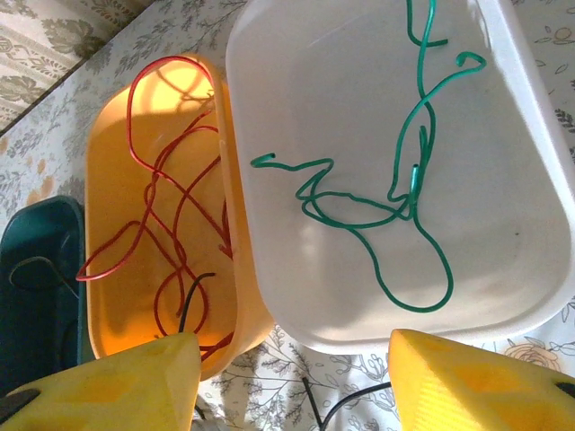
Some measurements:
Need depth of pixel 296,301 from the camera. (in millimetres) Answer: 219
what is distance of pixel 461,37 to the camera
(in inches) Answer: 9.0
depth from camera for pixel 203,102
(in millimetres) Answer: 330
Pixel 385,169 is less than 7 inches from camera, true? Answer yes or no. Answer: no
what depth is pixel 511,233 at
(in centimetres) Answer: 20.2
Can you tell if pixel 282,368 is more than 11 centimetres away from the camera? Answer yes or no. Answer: yes
